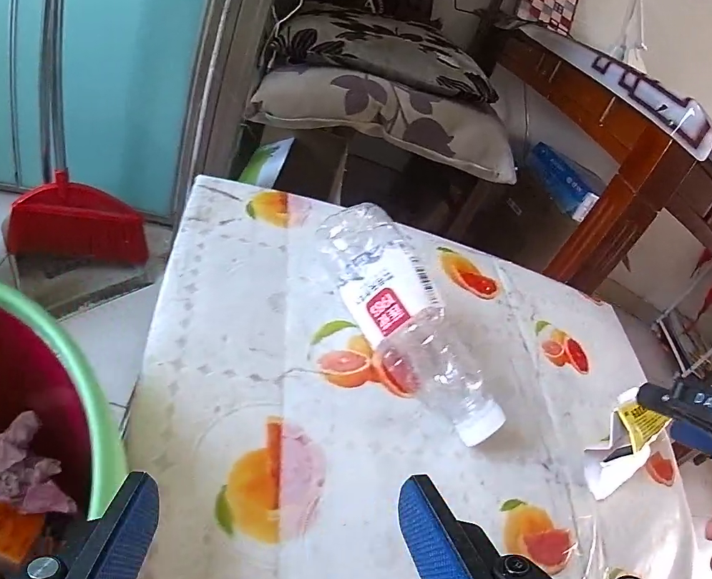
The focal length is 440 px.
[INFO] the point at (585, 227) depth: 56.8 cm.
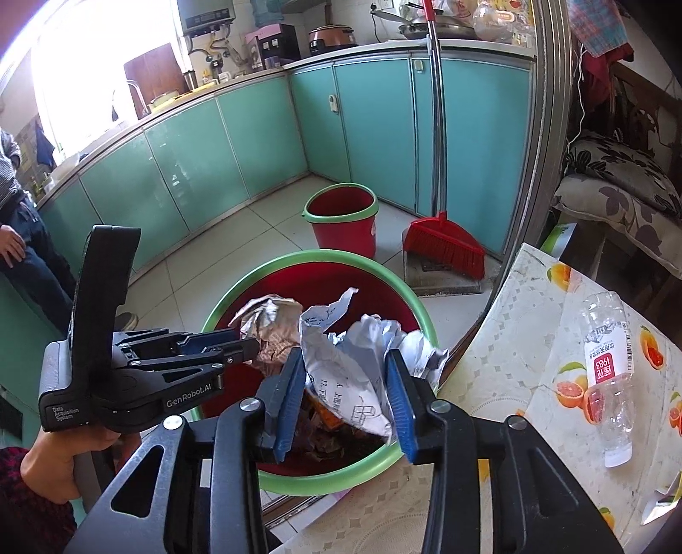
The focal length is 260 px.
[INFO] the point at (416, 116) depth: 75.8 cm.
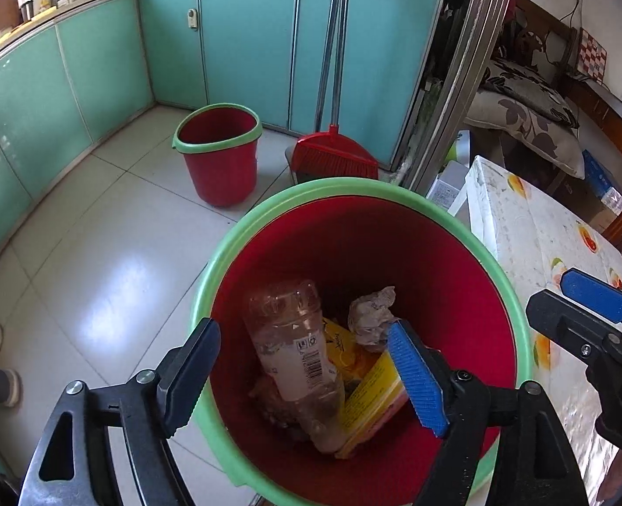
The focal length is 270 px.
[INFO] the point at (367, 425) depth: 21.7 cm.
